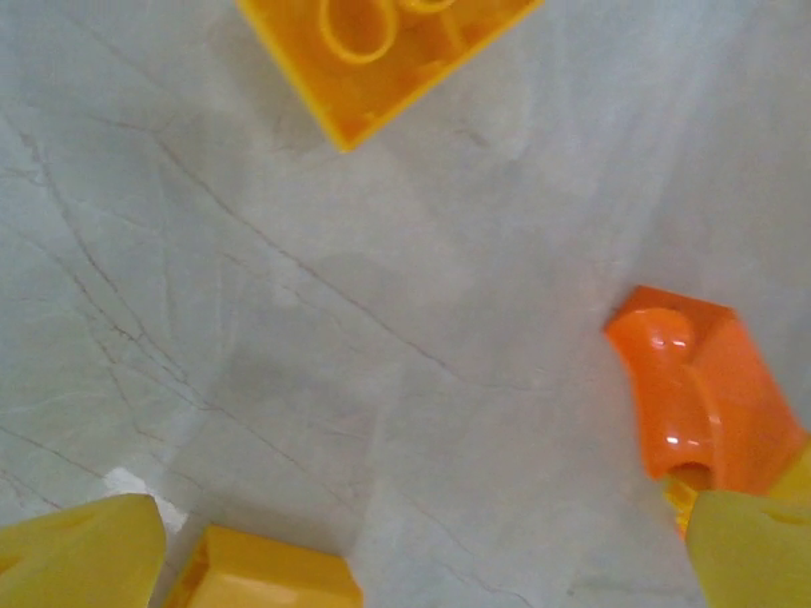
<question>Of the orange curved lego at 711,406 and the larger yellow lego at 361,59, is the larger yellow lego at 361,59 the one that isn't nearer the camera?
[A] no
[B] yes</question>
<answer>A</answer>
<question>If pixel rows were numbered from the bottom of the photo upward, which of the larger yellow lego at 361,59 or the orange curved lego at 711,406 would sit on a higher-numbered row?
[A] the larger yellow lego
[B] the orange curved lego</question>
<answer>A</answer>
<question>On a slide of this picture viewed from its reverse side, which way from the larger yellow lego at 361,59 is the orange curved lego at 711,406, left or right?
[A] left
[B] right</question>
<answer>A</answer>
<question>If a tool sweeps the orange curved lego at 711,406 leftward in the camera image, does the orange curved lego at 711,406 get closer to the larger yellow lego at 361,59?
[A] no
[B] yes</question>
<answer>B</answer>
